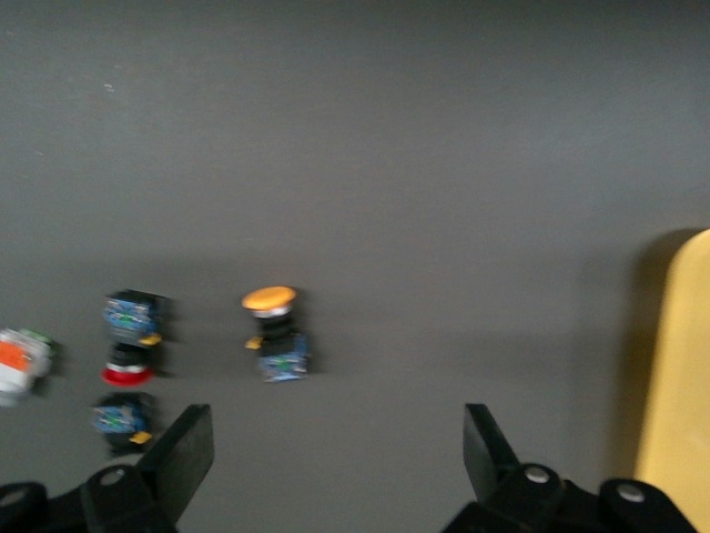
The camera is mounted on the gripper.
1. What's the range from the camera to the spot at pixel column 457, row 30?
In this image, the depth of the spot at pixel column 457, row 30 is roughly 319 mm.
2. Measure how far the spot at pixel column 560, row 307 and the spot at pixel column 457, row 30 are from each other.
The distance from the spot at pixel column 560, row 307 to the spot at pixel column 457, row 30 is 236 mm.
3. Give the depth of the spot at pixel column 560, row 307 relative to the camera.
Seen from the camera, the spot at pixel column 560, row 307 lies at a depth of 362 mm.
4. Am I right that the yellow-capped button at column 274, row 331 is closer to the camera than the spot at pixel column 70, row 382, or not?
Yes.
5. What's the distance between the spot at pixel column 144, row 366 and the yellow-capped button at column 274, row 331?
Going straight from the spot at pixel column 144, row 366 to the yellow-capped button at column 274, row 331 covers 128 mm.
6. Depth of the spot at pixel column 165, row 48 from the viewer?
The spot at pixel column 165, row 48 is at a depth of 334 mm.
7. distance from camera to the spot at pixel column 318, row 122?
Judging by eye, the spot at pixel column 318, row 122 is 340 mm from the camera.
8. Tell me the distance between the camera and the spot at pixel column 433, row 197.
The spot at pixel column 433, row 197 lies at roughly 348 mm from the camera.
